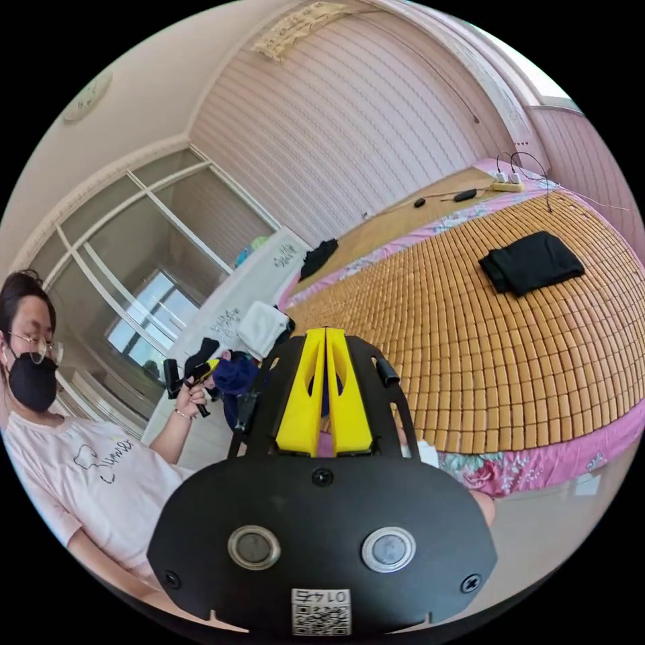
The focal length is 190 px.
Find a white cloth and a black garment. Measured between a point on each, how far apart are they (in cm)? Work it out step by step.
White cloth: at (263, 323), depth ≈ 100.8 cm
Black garment: at (314, 261), depth ≈ 167.1 cm
Offset in the image plane ≈ 64.9 cm
Depth offset = 167.1 - 100.8 = 66.3 cm
Total distance = √(offset in the image plane² + depth offset²) = √(64.9² + 66.3²) = 92.8 cm
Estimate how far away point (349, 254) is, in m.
1.288
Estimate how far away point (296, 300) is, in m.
1.403
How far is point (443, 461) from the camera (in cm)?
22.8
